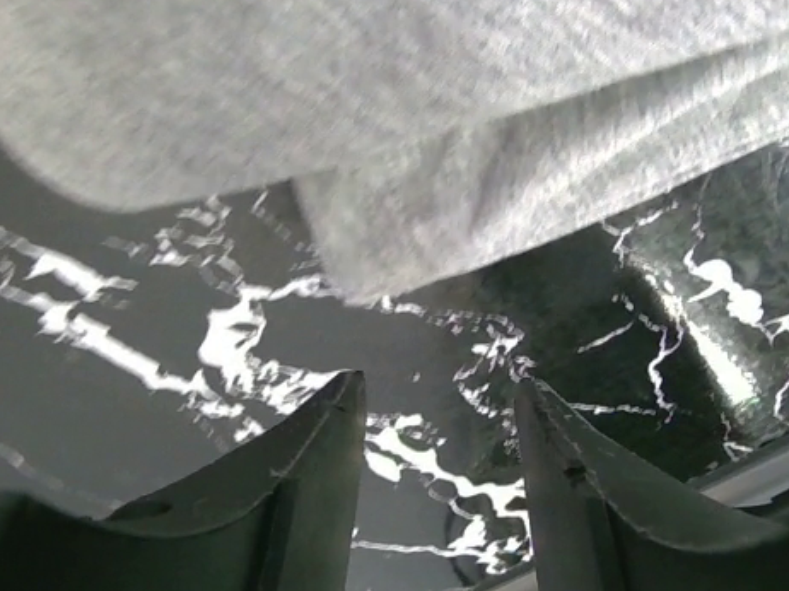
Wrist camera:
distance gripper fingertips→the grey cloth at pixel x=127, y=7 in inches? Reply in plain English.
3.8 in in a straight line.
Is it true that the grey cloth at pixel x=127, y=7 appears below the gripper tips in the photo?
No.
